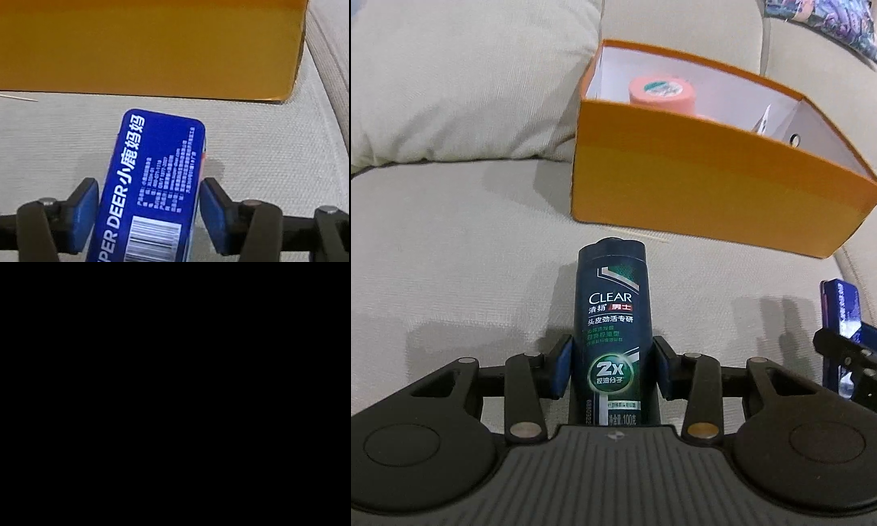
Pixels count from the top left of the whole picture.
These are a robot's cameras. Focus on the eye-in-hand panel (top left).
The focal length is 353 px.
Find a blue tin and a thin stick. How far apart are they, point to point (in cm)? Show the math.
Blue tin: pixel (156, 176), depth ≈ 12.9 cm
Thin stick: pixel (13, 96), depth ≈ 27.9 cm
Gap in the image plane ≈ 12.6 cm
Depth gap = 27.9 − 12.9 = 15.0 cm
Total distance = √(gap in the image plane² + depth gap²) = √(12.6² + 15.0²) = 19.6 cm
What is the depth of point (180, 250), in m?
0.12
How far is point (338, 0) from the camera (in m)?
0.36
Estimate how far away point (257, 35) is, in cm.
20.7
